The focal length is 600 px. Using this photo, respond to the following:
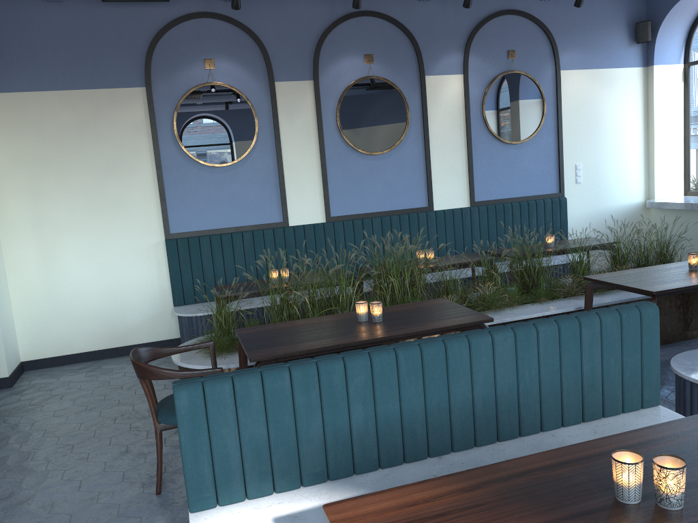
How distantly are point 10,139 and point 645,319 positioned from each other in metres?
5.61

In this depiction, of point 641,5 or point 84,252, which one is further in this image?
point 641,5

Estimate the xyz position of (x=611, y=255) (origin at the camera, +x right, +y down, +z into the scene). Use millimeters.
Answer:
(2373, -52, 5473)

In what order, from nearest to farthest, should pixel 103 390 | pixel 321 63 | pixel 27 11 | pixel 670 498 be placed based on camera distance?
1. pixel 670 498
2. pixel 103 390
3. pixel 27 11
4. pixel 321 63

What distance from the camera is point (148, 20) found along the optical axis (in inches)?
234

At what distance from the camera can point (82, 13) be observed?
18.9 feet

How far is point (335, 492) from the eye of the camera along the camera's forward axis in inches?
92.6

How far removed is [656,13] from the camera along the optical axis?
293 inches

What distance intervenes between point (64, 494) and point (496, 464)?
2711mm

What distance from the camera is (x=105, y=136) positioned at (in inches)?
234

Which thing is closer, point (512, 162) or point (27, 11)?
point (27, 11)

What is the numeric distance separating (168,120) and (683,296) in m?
5.06

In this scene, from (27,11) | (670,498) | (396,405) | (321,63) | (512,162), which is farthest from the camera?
(512,162)

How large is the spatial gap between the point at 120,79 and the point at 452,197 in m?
3.80

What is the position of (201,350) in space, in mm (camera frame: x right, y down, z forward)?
(-1073, 647, 4395)

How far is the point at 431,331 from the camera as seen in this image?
345 centimetres

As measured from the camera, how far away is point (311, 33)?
253 inches

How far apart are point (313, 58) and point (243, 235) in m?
2.02

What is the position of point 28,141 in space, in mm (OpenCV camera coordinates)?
(-3052, -1141, 5764)

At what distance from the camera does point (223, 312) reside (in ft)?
14.4

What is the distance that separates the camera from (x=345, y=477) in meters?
2.45

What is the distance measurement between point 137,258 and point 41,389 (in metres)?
1.53

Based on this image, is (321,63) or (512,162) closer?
(321,63)
